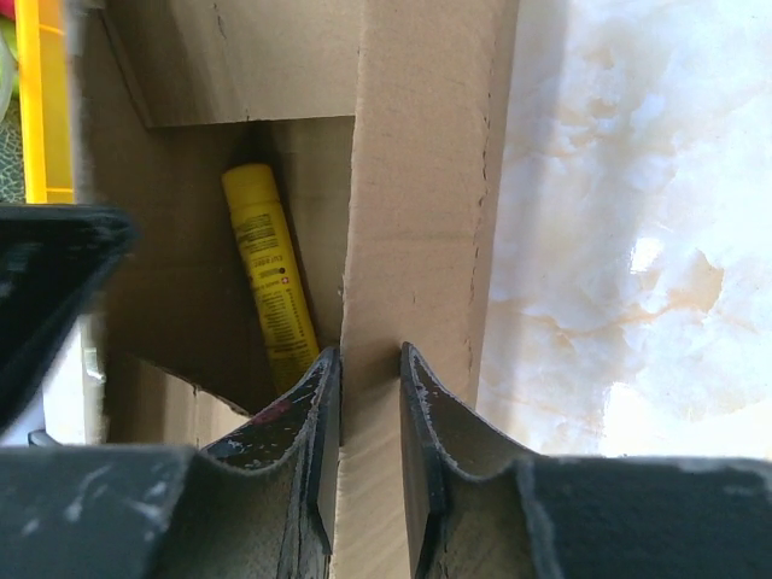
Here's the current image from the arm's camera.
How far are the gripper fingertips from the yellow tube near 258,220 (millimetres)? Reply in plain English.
Distance is 113 mm.
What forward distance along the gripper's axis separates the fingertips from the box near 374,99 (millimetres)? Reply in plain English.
31 mm or so.
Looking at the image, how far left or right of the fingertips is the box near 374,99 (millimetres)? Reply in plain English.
It's 1 mm to the right.
